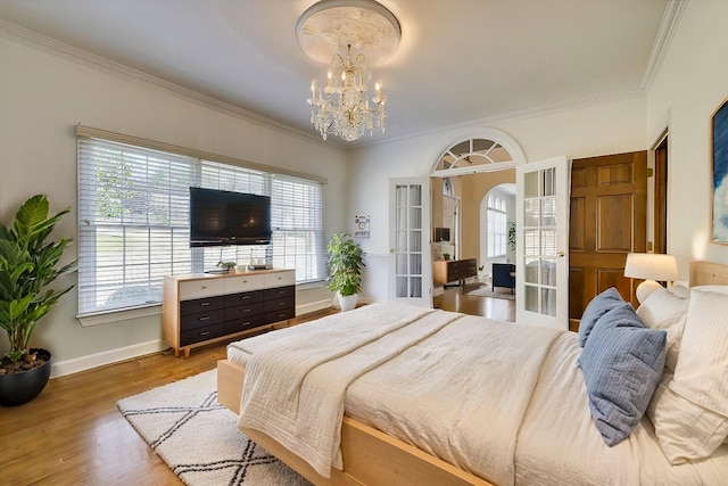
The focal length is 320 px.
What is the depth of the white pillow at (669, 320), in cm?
137.5
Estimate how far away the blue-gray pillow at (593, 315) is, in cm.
179.6
